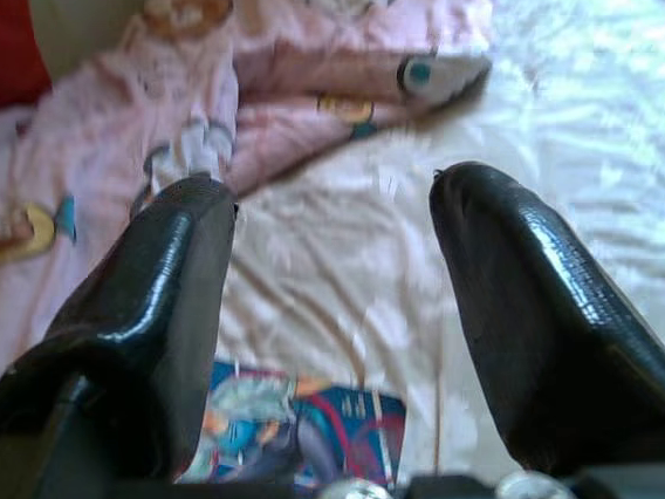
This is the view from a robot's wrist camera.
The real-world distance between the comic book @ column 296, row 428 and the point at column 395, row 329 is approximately 0.124 m.
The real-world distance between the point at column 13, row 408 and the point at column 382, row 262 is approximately 0.423 m.
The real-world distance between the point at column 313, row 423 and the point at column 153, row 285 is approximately 0.328 m.
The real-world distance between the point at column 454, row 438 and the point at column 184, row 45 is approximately 0.703 m.
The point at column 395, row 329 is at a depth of 0.421 m.
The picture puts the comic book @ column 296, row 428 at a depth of 0.360 m.
